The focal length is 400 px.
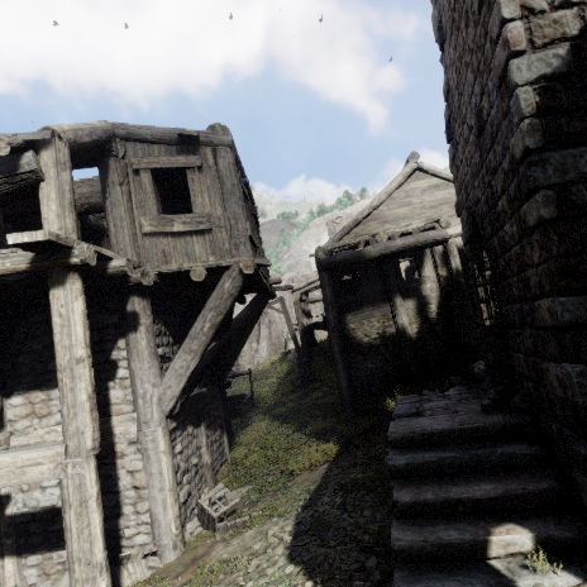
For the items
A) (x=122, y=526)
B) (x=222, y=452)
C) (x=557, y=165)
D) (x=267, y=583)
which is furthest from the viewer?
(x=222, y=452)

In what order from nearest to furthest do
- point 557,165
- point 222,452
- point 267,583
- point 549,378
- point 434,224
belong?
1. point 557,165
2. point 549,378
3. point 267,583
4. point 222,452
5. point 434,224

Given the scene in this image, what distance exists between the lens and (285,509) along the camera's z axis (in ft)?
25.4

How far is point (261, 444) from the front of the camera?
1252cm

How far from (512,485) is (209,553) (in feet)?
17.3

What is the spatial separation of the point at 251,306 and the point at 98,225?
5199mm

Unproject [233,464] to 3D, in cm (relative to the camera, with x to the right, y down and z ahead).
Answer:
(-170, 509, 1206)

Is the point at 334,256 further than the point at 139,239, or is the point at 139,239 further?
the point at 334,256

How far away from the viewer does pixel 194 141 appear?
857 centimetres

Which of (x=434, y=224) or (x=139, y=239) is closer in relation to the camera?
(x=139, y=239)

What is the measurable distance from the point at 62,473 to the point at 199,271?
4.03m

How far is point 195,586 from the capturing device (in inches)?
243

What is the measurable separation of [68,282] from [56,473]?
2.51 m

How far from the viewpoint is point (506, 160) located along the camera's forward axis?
551cm

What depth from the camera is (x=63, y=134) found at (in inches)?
250

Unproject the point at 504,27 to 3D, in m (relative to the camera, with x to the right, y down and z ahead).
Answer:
(2.54, -3.18, 4.69)

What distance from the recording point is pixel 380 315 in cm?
1571

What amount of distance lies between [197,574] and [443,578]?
3.92 m

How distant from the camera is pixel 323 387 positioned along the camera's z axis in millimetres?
19077

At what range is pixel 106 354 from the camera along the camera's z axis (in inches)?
315

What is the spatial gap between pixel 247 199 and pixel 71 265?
5.08 meters

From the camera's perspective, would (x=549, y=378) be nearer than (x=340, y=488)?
Yes

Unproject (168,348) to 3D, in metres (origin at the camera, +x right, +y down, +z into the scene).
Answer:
(-2.71, 1.25, 9.31)
